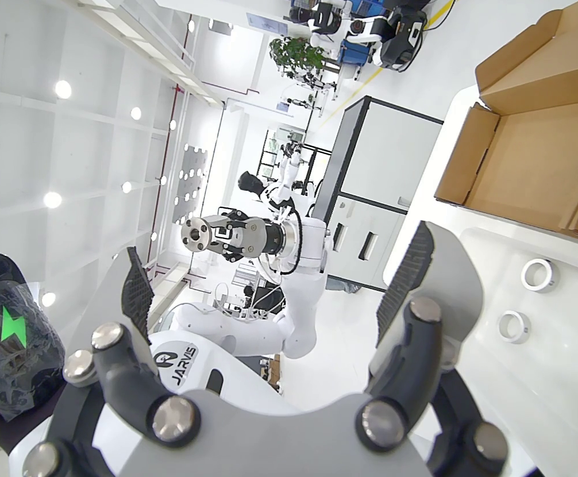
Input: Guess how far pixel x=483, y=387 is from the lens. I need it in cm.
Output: 44.5 cm
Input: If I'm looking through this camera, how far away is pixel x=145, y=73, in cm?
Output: 459.8 cm
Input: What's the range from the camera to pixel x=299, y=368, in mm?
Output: 4429 mm
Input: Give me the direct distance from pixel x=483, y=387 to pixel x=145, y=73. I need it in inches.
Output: 232.9 in
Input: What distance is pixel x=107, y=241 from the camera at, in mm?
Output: 4729 mm
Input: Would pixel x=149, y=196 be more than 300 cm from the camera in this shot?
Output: Yes
